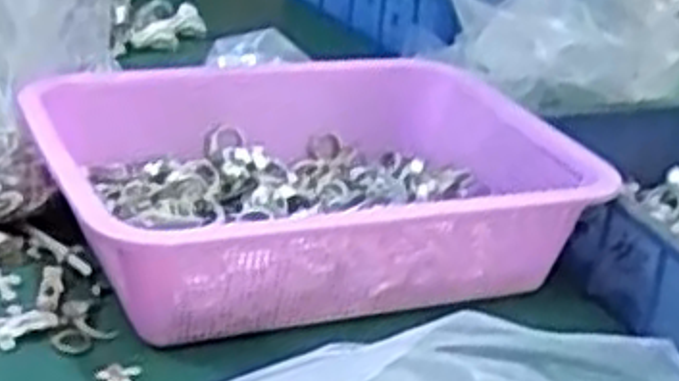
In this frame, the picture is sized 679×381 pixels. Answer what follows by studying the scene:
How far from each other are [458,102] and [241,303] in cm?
27.6

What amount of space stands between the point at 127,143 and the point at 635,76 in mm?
355

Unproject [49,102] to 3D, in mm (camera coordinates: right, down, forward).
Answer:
(-170, -51, 684)

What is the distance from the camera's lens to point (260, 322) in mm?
602

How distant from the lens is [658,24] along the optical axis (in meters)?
0.844

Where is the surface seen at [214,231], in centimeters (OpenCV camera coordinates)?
(-5.9, 1.9, 54.7)

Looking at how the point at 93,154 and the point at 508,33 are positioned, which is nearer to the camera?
the point at 93,154

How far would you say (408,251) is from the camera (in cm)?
62.4

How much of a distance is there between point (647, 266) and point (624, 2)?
35.9cm

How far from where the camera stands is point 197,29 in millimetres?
1079

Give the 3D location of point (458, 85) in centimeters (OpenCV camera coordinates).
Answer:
(8.0, -7.1, 79.0)

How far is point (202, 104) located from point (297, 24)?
50.0 cm

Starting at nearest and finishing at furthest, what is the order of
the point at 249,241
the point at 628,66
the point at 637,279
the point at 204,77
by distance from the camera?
the point at 249,241 → the point at 637,279 → the point at 204,77 → the point at 628,66

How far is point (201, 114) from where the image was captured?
2.404 feet

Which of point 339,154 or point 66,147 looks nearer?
point 66,147

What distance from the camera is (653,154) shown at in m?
0.824

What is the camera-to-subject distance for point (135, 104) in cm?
70.5

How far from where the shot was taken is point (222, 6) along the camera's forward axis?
1256 mm

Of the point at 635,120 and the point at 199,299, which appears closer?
the point at 199,299

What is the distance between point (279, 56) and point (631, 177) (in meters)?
0.255

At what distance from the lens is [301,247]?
580 mm

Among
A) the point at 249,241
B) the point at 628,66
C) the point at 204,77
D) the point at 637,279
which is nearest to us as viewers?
the point at 249,241
